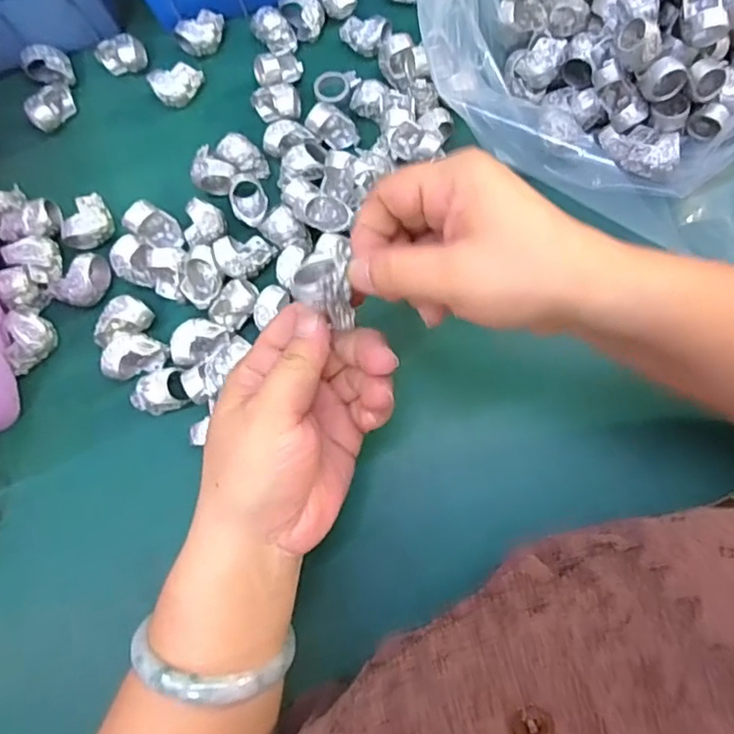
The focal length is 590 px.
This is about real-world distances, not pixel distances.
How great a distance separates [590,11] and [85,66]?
1.208 feet

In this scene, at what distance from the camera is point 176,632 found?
0.26 m

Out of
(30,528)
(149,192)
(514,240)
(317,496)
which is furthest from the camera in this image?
(149,192)

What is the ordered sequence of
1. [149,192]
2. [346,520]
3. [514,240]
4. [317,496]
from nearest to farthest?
[514,240]
[317,496]
[346,520]
[149,192]

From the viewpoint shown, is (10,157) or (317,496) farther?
(10,157)

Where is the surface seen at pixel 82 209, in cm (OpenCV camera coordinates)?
(-18.0, -10.5, 38.6)

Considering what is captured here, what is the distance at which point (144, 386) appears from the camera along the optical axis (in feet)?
1.15

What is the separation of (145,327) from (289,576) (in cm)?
18.1

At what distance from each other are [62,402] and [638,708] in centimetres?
34.1

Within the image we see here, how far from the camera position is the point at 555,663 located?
0.21 m

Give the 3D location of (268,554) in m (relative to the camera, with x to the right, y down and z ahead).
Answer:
(-0.040, 0.076, 0.266)

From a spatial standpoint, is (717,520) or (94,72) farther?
(94,72)

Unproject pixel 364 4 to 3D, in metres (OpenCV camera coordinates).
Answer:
(-0.001, -0.284, 0.426)

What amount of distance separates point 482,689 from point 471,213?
171 mm

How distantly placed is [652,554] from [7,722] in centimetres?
33.5

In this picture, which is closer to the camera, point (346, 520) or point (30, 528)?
point (346, 520)

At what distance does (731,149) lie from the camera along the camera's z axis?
325 millimetres

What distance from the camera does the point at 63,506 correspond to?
371 mm

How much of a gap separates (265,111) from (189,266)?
0.427 feet

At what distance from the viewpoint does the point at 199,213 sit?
1.219ft

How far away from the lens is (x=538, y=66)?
35.1 centimetres

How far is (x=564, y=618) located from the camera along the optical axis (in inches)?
8.83

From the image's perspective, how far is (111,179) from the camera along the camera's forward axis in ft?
1.36
